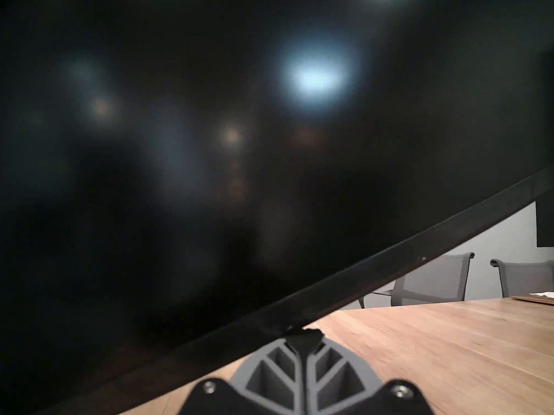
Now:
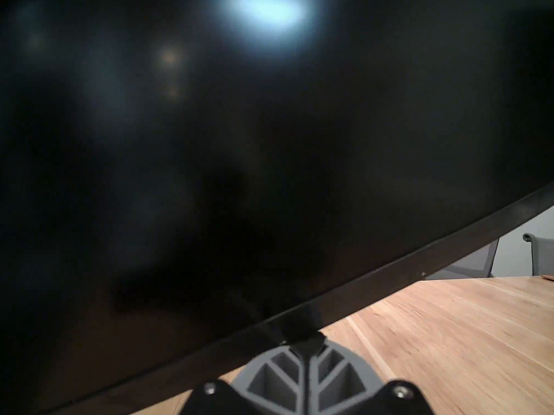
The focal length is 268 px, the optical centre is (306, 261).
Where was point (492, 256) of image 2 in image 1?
[463, 284]
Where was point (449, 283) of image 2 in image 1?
[423, 307]
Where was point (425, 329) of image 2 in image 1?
[400, 344]
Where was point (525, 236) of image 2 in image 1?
[492, 261]
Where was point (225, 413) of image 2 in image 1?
on the gripper
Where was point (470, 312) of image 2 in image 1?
[442, 329]
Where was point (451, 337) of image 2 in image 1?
[424, 349]
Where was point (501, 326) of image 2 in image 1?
[472, 338]
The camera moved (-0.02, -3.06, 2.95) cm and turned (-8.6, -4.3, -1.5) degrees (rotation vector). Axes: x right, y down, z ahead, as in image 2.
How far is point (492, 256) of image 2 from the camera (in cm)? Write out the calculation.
In image 1: (463, 284)
Lens distortion: too large to triangulate
Estimated depth ≈ 119.3 cm
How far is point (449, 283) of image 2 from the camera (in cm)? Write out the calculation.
In image 1: (423, 307)
Lens distortion: small
Corrected for the turn = (423, 307) rotated by (8.6, 4.3, 1.5) degrees = (445, 271)
Parallax in y = 271 − 283 = -12 px
Pixels from centre = 271 − 261 = 10 px
Depth = (focal length × move down − pixels from centre × move ahead) ÷ parallax = (268 × (-3.06) − 10 × 2.95) ÷ (-12) = (-820.08 − 29.5) ÷ (-12) = -849.58 ÷ (-12) = 70.8 cm
